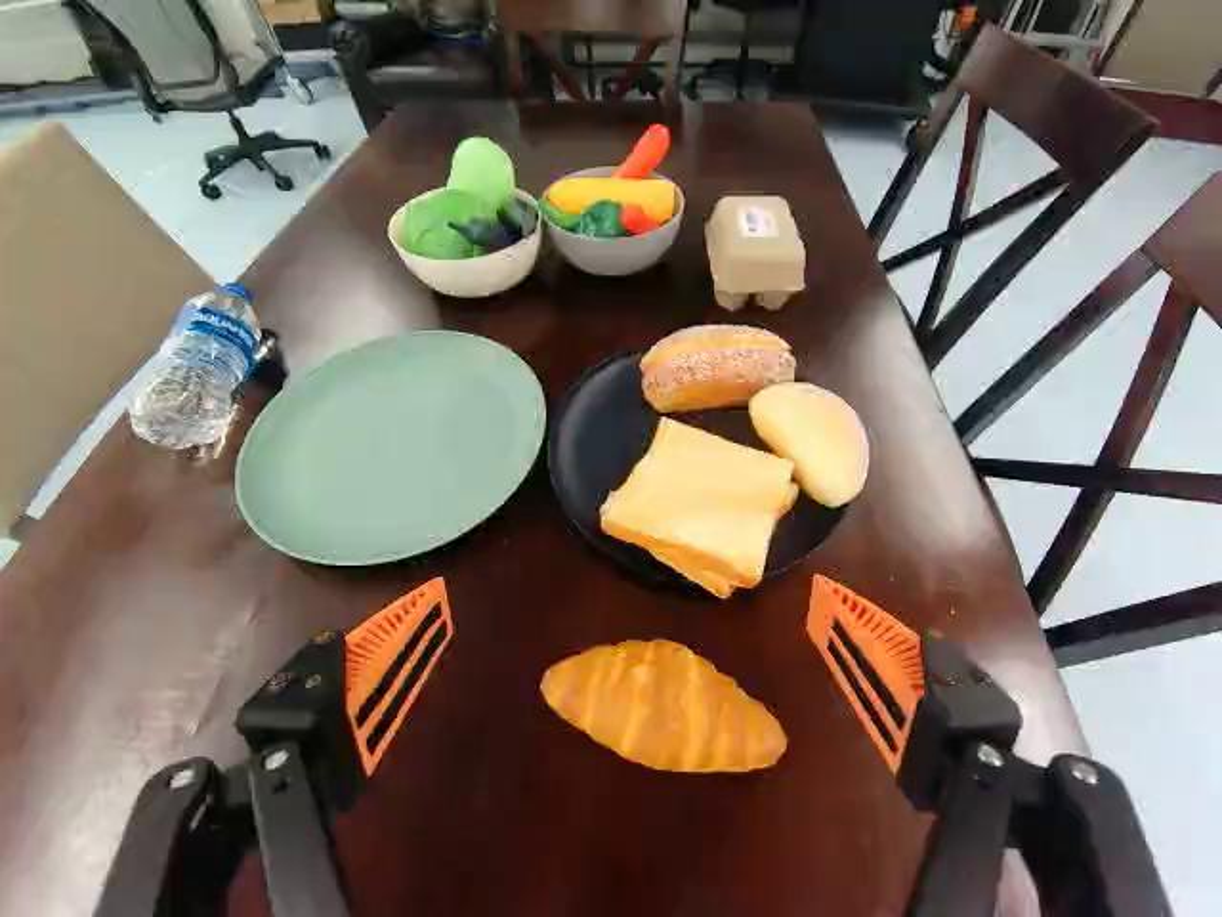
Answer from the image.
For a close-range photo scan at the same distance, which of the croissant or the empty green plate at (394, 451) would take fewer shots to cover completely? The croissant
Which would need a smaller patch of clear table to be put down, the empty green plate at (394, 451) or the croissant? The croissant
In photo terms, if a rope tied to the empty green plate at (394, 451) is pulled leftwards, does the empty green plate at (394, 451) move toward the centre or away from the centre? Away from the centre
